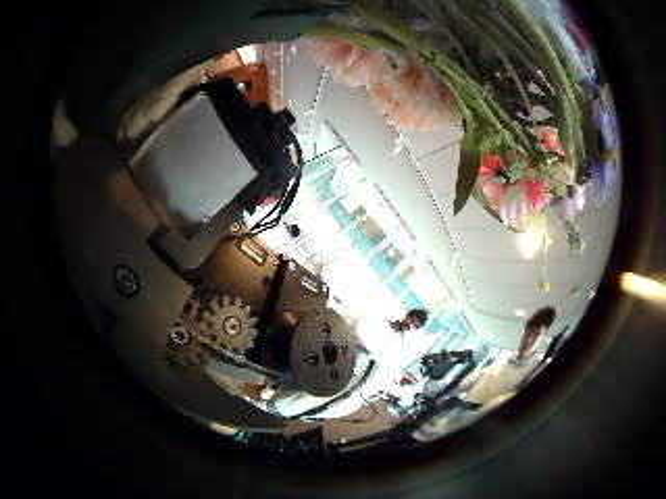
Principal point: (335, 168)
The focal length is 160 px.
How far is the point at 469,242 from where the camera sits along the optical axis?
1.617 m

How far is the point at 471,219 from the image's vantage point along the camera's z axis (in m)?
1.504

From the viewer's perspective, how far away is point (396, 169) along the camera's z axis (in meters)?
2.426

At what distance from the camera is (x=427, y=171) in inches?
74.50

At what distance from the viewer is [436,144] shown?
1.610 m

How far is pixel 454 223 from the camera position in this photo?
176.8 centimetres

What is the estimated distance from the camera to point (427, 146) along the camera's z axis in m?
1.728
